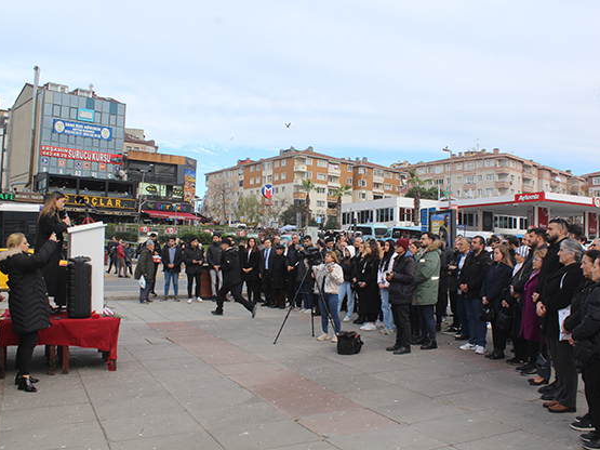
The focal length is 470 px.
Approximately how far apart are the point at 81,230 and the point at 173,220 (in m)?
57.5

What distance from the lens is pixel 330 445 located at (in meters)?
4.13

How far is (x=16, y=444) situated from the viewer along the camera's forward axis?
4.02 metres

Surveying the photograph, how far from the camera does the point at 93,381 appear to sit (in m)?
5.94

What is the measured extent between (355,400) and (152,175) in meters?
74.9

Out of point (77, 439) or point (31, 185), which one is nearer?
point (77, 439)

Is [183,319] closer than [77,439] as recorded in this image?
No

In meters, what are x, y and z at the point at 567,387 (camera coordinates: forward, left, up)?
(5.05, -2.88, -1.75)

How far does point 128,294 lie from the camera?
14593mm

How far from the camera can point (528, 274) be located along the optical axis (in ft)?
22.0

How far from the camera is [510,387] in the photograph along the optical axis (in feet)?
19.6

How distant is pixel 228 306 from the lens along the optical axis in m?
13.4

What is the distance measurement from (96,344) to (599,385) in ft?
18.8

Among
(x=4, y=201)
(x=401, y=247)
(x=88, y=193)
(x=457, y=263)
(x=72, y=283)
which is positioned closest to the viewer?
(x=72, y=283)

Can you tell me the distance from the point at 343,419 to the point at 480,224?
4821cm

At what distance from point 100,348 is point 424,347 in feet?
17.0

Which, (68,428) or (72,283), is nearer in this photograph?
(68,428)

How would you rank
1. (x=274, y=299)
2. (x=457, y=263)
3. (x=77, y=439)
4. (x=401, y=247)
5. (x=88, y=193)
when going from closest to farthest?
1. (x=77, y=439)
2. (x=401, y=247)
3. (x=457, y=263)
4. (x=274, y=299)
5. (x=88, y=193)

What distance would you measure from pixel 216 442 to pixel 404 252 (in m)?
4.89

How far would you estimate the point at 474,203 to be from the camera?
44.3 meters

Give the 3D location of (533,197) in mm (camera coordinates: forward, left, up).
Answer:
(38455, -19137, 2252)

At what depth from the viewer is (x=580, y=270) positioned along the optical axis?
16.6 feet

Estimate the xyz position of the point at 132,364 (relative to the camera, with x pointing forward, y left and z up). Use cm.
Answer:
(681, 239, -199)
